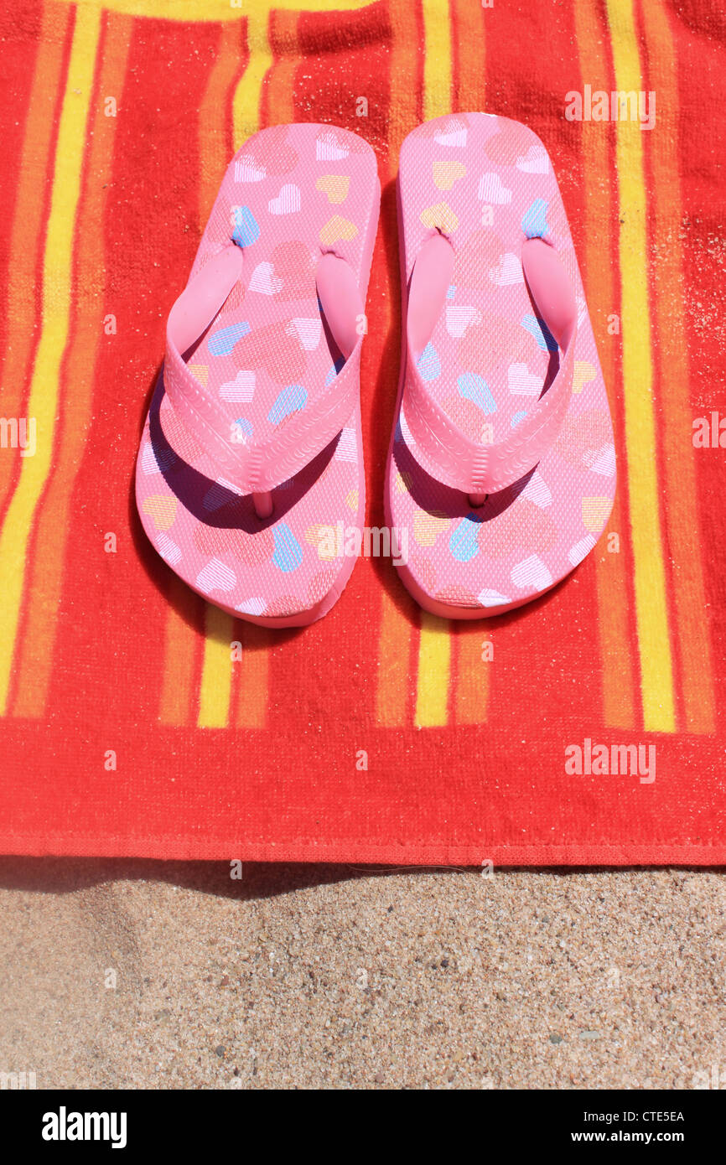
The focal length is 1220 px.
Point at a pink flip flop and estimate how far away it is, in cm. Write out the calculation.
Position in the image: (495, 375)
Edges: (480, 113), (505, 609)
Size in pixels = √((505 - 480)² + (609 - 113)²) = 497 px
Physical size ≈ 23.5 cm
Distance from the camera = focal length · physical size / size in pixels = 1220 · 23.5 / 497 = 57.7 cm
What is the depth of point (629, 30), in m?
0.663
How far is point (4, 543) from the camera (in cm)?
59.5
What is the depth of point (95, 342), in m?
0.634
